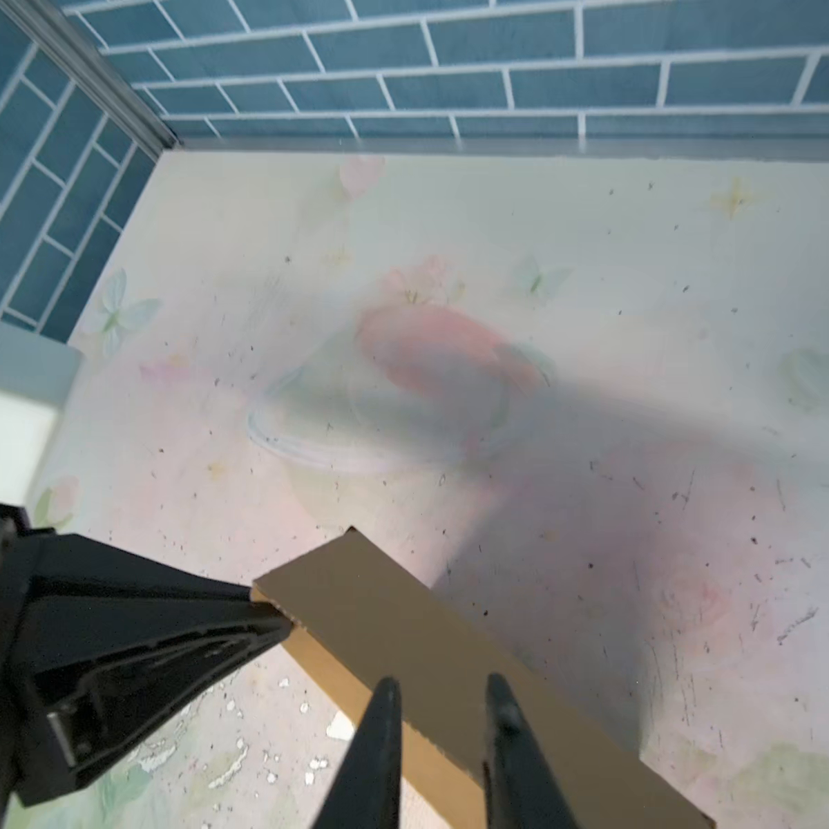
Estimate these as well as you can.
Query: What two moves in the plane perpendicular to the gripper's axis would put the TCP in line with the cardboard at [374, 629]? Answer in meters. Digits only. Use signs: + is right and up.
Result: -0.021, -0.052
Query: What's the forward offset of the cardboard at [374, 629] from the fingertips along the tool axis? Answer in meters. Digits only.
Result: 0.063
